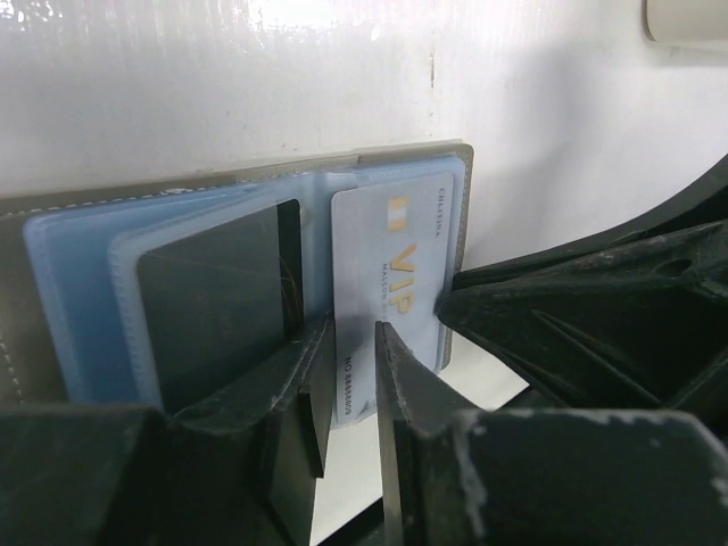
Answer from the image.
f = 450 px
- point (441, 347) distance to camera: 19.5 centimeters
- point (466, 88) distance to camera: 16.8 centimeters
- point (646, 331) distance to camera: 14.1 centimeters
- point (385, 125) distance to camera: 14.8 centimeters
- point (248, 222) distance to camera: 11.0 centimeters
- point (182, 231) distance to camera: 9.9 centimeters
